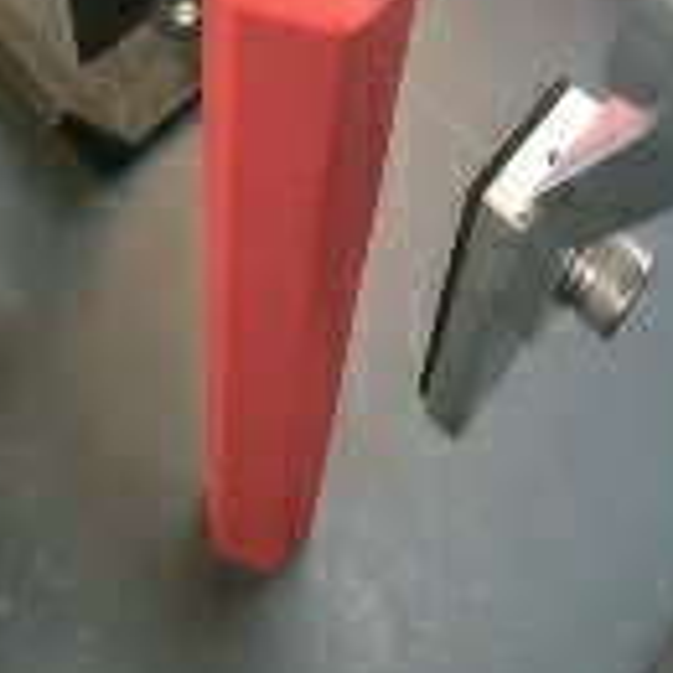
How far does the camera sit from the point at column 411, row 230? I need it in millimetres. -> 292 millimetres
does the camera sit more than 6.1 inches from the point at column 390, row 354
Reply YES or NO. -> YES
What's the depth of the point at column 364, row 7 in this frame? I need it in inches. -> 4.4 inches
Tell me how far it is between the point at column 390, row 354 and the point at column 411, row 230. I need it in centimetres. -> 4.1 centimetres
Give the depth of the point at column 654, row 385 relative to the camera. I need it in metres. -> 0.278 metres
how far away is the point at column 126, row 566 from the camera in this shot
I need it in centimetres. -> 22.8 centimetres
